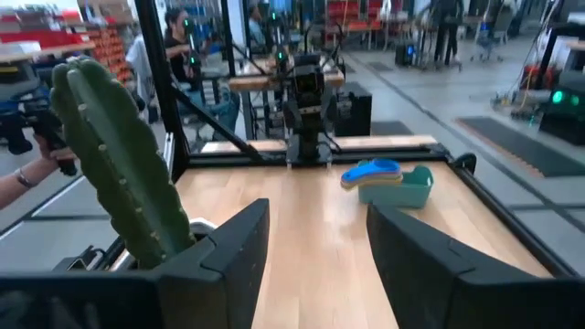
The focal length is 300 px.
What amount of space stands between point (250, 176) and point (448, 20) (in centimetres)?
577.6

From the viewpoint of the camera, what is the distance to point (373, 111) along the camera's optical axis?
13.096 ft

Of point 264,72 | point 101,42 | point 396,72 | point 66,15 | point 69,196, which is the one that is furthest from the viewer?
point 396,72

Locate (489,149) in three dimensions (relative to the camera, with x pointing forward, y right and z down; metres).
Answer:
(2.778, 1.879, -0.127)

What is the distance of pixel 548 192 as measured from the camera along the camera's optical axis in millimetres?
2114

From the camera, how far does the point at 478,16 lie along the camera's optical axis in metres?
5.051

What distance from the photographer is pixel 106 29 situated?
4.140 metres

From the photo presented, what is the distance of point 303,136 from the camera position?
0.792 metres

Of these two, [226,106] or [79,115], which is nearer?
[79,115]

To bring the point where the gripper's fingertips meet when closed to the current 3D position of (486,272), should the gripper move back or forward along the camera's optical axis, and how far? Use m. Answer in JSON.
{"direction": "back", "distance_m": 0.052}

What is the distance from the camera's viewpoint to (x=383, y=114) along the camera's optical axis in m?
3.815

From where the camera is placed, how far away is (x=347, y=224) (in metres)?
0.577

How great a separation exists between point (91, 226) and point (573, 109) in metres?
4.357

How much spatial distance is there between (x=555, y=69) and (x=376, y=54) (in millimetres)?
2823

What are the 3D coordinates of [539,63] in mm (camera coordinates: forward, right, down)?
(3687, 3134, -1252)

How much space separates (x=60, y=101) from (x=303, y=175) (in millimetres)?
599

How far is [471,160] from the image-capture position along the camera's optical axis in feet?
2.419

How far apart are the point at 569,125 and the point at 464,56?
3.168 m

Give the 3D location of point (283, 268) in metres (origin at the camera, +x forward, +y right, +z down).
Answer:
(0.483, -0.012, 0.172)

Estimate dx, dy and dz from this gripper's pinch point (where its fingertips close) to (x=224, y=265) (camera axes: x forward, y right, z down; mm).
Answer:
(-49, -24, 2)

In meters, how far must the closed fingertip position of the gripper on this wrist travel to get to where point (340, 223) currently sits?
0.490

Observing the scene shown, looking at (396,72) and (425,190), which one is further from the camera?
(396,72)

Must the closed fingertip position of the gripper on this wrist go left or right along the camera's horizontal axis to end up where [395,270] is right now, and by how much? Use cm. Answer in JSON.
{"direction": "right", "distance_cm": 1.8}

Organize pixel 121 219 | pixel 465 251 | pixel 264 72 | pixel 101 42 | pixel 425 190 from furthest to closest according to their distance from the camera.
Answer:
1. pixel 101 42
2. pixel 264 72
3. pixel 425 190
4. pixel 121 219
5. pixel 465 251

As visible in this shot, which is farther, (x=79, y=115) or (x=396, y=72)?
(x=396, y=72)

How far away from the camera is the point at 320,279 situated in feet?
1.507

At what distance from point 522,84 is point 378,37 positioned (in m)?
2.513
